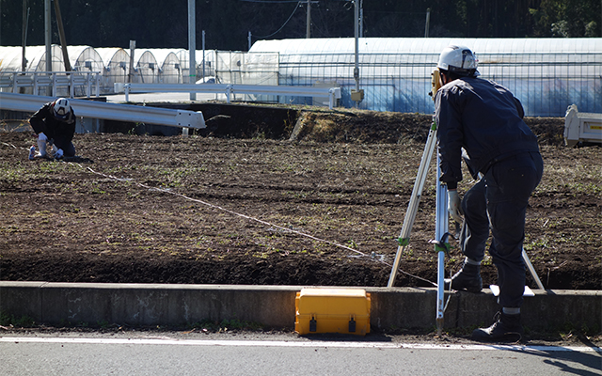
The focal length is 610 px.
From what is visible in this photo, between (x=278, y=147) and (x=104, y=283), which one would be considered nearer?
(x=104, y=283)

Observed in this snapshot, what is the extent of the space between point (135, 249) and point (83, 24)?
73.7 meters

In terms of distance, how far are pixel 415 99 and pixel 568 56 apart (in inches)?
289

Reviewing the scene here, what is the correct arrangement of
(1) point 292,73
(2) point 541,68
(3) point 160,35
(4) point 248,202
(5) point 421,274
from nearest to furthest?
1. (5) point 421,274
2. (4) point 248,202
3. (2) point 541,68
4. (1) point 292,73
5. (3) point 160,35

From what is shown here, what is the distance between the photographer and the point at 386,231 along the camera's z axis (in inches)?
292

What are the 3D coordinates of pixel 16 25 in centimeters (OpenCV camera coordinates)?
(-3263, -1861, 6950)

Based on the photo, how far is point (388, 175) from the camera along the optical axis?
1154cm

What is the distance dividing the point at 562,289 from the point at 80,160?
958 cm

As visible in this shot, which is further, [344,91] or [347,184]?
[344,91]

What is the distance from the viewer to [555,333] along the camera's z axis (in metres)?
5.01

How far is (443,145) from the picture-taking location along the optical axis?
4.62 metres

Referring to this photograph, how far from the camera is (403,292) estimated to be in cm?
513

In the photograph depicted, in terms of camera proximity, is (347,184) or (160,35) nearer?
(347,184)

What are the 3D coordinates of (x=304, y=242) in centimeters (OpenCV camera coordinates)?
(4, 61, 672)

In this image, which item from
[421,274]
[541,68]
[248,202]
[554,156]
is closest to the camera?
[421,274]

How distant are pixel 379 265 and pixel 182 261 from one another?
1.94 m

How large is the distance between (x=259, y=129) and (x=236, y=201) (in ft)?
30.8

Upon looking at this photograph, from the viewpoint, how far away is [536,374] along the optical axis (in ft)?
13.5

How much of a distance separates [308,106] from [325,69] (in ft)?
36.6

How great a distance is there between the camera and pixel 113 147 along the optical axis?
14133 millimetres

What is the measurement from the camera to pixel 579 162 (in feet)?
44.6

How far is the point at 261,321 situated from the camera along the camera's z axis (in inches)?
202

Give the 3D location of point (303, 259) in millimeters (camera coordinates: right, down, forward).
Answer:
(23, 718, 6047)
